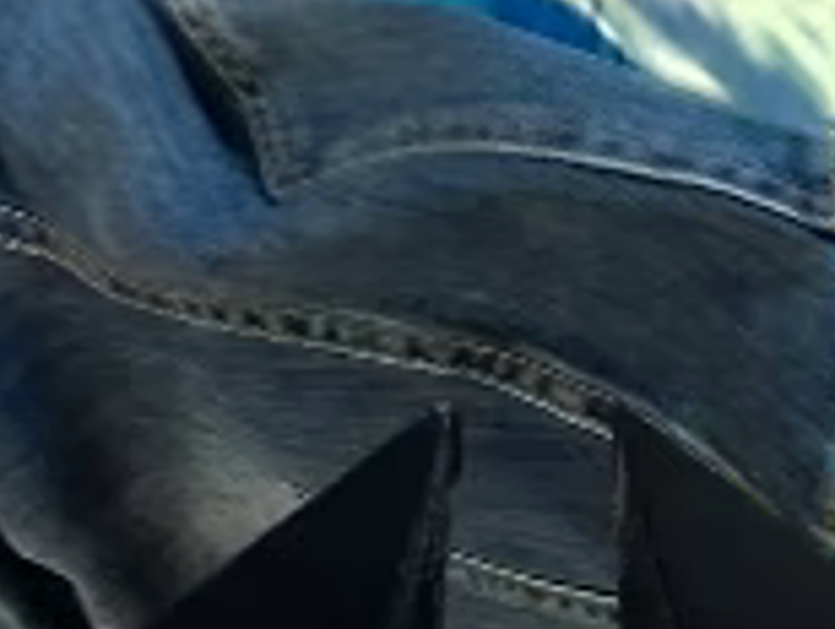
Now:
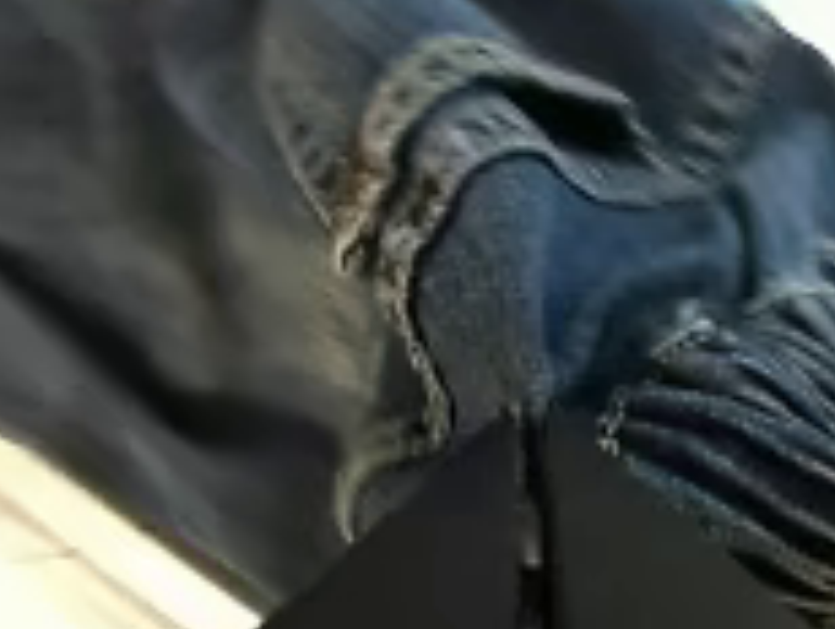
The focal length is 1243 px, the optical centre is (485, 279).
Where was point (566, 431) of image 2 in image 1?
on the gripper
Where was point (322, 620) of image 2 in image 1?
on the gripper
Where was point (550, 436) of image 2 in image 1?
on the gripper
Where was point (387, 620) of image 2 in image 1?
on the gripper
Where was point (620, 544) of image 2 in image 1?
on the gripper
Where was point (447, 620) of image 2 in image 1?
on the gripper
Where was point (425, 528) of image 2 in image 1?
on the gripper
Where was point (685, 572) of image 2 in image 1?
on the gripper
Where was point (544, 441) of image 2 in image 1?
on the gripper
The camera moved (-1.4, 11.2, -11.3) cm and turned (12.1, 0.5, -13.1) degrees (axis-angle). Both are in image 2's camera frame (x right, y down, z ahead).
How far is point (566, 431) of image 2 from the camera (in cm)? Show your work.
Same point in image 1: it moves with the camera, so can't triangulate
Depth by eye ≈ 15.5 cm
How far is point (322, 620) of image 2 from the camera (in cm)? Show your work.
Same point in image 1: it moves with the camera, so can't triangulate
Depth by eye ≈ 10.6 cm
